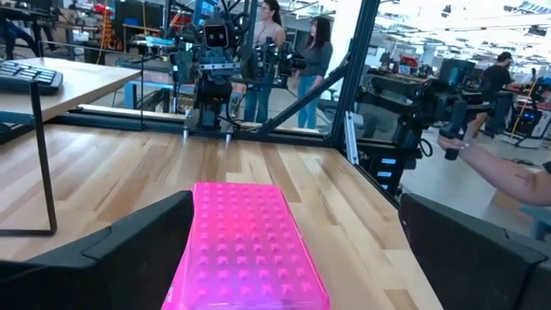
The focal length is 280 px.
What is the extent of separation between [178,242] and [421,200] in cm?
8.4

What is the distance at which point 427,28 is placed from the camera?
12.595ft

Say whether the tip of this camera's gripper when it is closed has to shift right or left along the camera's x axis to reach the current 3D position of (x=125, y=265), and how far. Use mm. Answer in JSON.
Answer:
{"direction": "left", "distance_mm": 46}

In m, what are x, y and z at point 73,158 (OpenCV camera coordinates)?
(-0.374, 0.002, 0.505)

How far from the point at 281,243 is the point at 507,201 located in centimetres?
338.8

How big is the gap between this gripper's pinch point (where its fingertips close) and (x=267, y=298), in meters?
0.140

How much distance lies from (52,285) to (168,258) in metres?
0.041

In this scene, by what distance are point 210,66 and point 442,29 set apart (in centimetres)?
433.8

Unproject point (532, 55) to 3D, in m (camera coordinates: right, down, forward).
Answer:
(3.339, -1.344, 3.620)

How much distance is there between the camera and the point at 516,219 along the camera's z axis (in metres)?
2.617

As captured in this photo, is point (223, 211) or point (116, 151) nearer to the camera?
point (223, 211)

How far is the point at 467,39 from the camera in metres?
3.767

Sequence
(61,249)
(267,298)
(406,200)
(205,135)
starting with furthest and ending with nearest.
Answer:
1. (205,135)
2. (267,298)
3. (406,200)
4. (61,249)

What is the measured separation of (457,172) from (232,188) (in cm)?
397.1

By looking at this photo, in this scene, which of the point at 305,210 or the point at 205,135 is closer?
the point at 305,210

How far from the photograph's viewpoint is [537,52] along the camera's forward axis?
3.595 meters

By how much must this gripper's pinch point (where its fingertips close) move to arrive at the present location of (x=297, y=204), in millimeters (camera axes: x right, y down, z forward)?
(24, 61, 371)

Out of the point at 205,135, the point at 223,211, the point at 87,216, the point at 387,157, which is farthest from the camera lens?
the point at 387,157

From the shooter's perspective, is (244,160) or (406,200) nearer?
(406,200)

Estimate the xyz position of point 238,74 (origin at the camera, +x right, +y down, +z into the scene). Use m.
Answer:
(-0.082, -0.171, 0.572)

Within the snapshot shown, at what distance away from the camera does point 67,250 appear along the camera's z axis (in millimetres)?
60

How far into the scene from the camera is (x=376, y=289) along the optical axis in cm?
32.7

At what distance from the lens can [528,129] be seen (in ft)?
12.476

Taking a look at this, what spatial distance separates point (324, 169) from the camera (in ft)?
2.129

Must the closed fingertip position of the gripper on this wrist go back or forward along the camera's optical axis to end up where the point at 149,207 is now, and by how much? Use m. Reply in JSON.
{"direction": "back", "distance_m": 0.023}

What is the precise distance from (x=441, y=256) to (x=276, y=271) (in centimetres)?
17.8

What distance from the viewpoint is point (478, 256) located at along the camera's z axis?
2.82 inches
